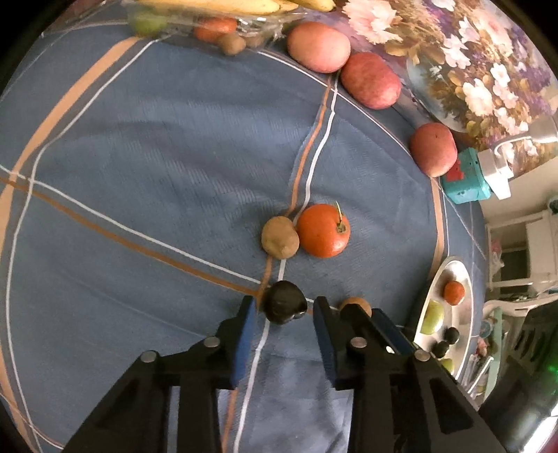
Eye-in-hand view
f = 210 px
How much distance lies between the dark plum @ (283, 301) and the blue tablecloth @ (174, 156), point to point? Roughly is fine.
11 centimetres
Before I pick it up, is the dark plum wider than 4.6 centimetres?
no
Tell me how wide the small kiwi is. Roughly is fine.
2 centimetres
